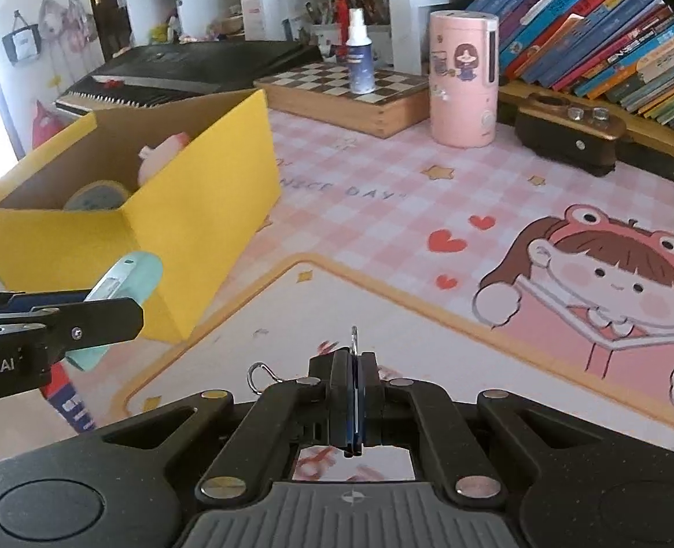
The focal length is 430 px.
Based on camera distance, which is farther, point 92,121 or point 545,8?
point 545,8

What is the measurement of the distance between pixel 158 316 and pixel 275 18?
83.2cm

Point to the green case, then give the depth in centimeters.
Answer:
(126,289), 18.3 centimeters

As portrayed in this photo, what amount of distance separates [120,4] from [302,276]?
2.25 meters

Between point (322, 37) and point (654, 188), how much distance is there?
2.365 feet

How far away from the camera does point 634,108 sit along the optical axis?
472mm

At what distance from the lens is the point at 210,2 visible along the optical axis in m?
1.07

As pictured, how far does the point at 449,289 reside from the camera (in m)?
0.32

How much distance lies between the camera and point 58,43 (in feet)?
6.12

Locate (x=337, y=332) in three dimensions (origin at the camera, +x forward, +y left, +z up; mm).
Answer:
(300, 0, -41)

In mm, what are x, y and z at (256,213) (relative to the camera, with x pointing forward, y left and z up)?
(398, 76, 57)

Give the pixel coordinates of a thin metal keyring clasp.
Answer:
(354,341)

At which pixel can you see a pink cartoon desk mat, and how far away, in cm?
[482,280], 32.2 cm

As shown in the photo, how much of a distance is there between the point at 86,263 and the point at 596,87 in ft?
2.13

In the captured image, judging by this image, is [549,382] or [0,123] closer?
[549,382]

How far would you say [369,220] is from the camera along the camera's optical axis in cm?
39.8

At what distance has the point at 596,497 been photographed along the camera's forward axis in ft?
0.16

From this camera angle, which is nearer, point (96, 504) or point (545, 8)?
point (96, 504)

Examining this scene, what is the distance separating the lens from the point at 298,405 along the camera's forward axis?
94 mm

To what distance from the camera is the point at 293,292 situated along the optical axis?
1.100ft
